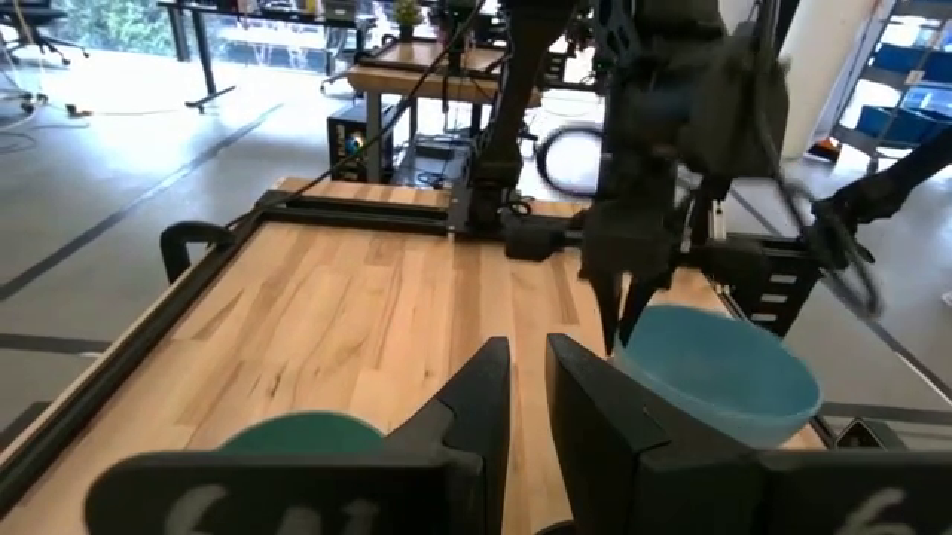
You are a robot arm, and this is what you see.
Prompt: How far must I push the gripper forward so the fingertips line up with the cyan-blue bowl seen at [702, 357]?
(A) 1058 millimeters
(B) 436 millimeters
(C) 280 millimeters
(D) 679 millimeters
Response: C

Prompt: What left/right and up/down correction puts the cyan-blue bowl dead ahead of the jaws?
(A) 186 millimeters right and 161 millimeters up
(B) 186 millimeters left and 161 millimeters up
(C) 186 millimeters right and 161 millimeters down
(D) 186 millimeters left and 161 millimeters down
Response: C

